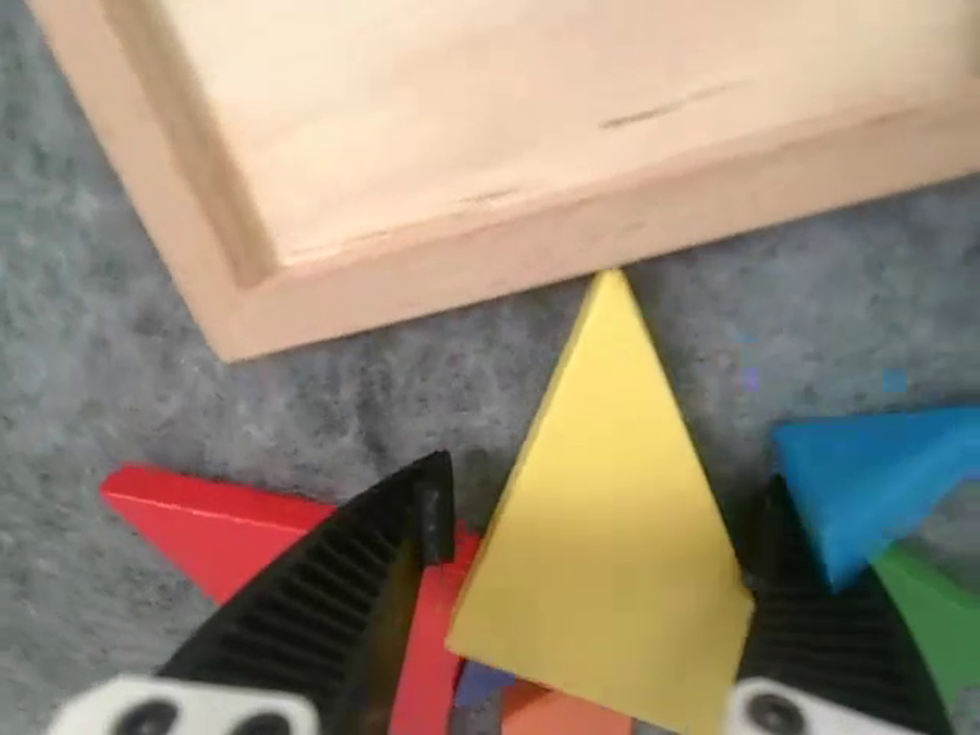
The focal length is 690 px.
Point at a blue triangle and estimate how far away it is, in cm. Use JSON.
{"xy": [865, 475], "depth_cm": 9.8}
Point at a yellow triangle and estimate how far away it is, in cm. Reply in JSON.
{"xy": [604, 593], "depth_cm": 11.5}
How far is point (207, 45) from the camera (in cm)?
9.2
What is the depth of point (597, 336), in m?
0.100
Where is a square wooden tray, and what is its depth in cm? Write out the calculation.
Location: (339, 167)
Edge pixels: (121, 179), (939, 179)
Span in the image = 939 − 121 = 818 px
Actual span ≈ 10.9 cm
Depth = focal length × actual span / span in the image = 690 × 10.9 / 818 = 9.2 cm
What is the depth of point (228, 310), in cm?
10.4
